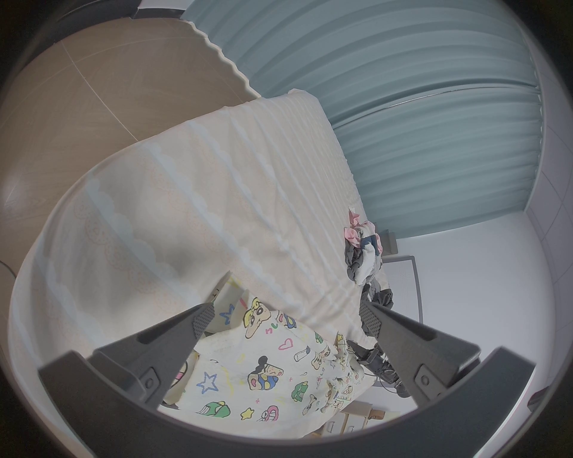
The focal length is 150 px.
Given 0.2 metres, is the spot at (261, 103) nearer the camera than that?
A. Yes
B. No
B
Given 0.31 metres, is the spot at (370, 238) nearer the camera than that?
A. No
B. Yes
A
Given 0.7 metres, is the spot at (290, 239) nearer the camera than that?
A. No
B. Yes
B
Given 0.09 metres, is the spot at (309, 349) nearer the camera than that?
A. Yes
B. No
B
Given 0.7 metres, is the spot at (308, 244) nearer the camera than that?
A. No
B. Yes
B
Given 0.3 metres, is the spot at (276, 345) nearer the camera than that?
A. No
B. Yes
B
